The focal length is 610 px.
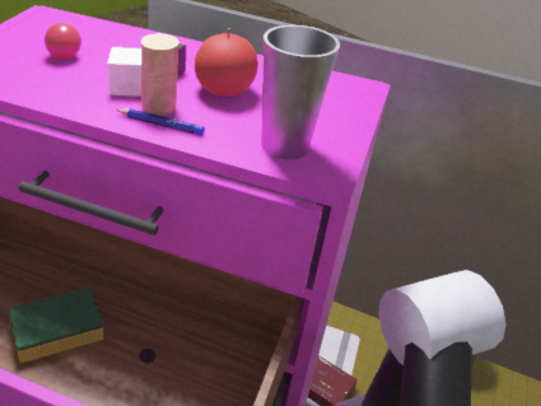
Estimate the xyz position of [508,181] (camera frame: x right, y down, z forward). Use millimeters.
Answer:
(499, -49, 1351)

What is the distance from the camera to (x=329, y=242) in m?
0.58

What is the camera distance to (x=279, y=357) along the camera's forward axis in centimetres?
59.5

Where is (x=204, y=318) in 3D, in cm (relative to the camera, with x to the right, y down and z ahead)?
(-8.0, 13.7, 72.5)

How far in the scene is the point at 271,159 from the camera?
0.57 m

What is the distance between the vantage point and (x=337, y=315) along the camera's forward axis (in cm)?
127.7

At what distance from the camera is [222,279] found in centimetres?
70.0

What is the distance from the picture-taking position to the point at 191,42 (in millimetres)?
757

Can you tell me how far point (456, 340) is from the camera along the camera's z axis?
2.169 feet

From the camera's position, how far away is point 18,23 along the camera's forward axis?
748 mm

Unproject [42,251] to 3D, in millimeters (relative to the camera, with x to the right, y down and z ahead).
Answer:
(-300, 64, 773)

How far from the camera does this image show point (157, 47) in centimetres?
56.9
